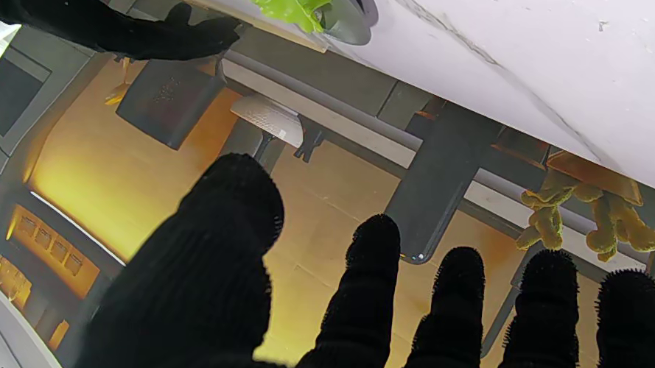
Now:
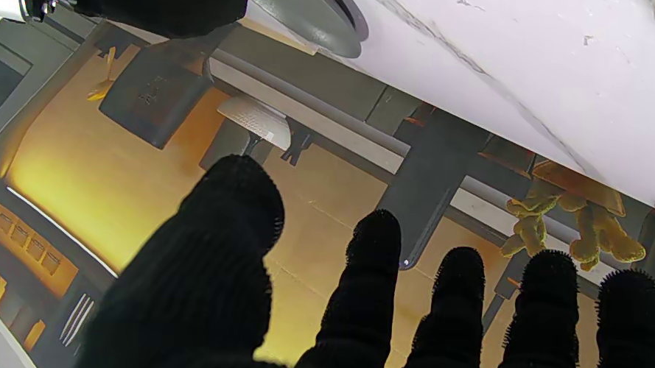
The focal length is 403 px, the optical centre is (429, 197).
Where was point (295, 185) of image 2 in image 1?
[306, 182]
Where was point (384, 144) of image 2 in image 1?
[396, 139]
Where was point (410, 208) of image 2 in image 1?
[422, 203]
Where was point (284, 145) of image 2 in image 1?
[297, 142]
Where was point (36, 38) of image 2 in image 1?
[55, 46]
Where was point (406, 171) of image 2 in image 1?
[418, 165]
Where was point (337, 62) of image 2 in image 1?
[348, 59]
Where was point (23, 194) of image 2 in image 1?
[46, 198]
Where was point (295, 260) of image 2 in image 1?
[308, 257]
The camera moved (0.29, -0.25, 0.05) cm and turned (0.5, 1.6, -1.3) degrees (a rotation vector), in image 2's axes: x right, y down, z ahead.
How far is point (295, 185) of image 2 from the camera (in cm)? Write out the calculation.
Same point in image 1: (306, 182)
Lens distortion: small
With the camera's turn undone = (306, 182) rotated by (-0.5, -1.6, 1.3) degrees = (294, 182)
Shift in y = 182 − 185 = -3 px, too small to triangulate
Estimated depth ≈ 59.3 cm
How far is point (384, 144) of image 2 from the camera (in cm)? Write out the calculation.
Same point in image 1: (396, 139)
Lens distortion: small
With the camera's turn undone = (396, 139) rotated by (-0.5, -1.6, 1.3) degrees = (386, 142)
Shift in x = 386 − 384 = 2 px, too small to triangulate
Estimated depth ≈ 56.7 cm
